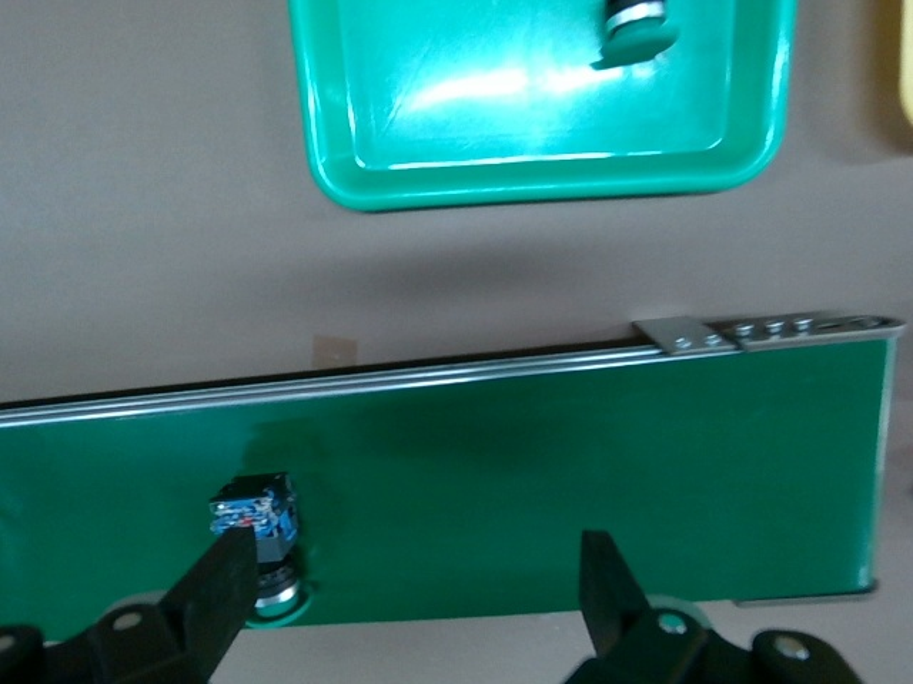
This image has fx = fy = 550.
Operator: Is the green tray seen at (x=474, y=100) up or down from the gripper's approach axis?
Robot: Move up.
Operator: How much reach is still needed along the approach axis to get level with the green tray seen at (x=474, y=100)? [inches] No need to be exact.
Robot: Still 7 in.
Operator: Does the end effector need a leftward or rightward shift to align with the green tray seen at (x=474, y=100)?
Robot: Right for the green tray seen at (x=474, y=100).
